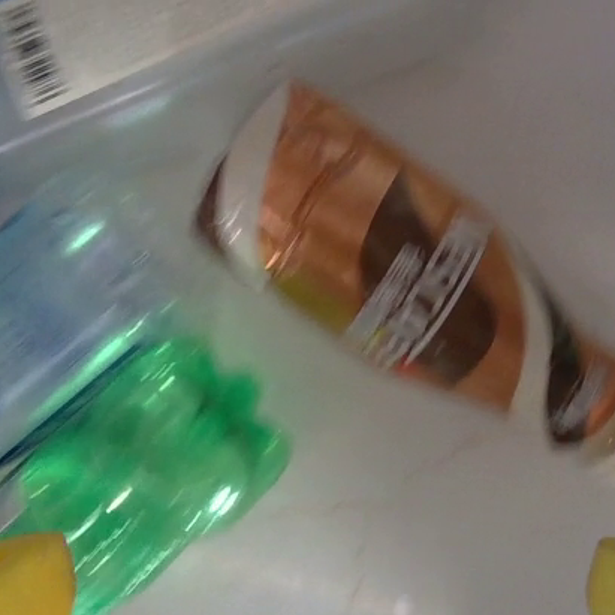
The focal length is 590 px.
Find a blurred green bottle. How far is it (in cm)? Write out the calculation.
Location: (154, 475)
Edges: (86, 407), (188, 544)
Apparent size = √((188 − 86)² + (544 − 407)²) = 171 px
Physical size ≈ 5.3 cm
Depth = focal length × physical size / apparent size = 590 × 5.3 / 171 = 18.3 cm
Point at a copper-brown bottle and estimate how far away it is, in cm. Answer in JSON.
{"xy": [416, 303], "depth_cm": 15.8}
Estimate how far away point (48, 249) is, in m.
0.173
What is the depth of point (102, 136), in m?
0.176
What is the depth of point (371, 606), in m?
0.227
